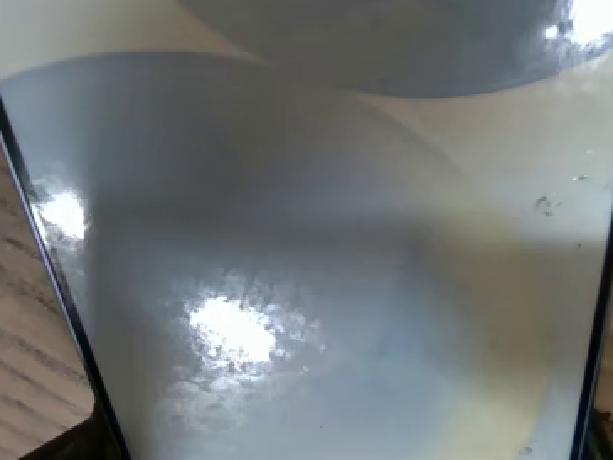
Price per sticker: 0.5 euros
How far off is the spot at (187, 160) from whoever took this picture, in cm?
7.2 centimeters
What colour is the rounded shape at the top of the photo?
It is grey.
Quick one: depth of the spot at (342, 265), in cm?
7.6 centimeters
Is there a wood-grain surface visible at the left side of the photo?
Yes, a wood-grain surface shows at the left.
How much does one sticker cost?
One sticker costs 0.5 euros.
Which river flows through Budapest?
The Danube
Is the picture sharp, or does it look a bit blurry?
Much of it looks soft and blurry.
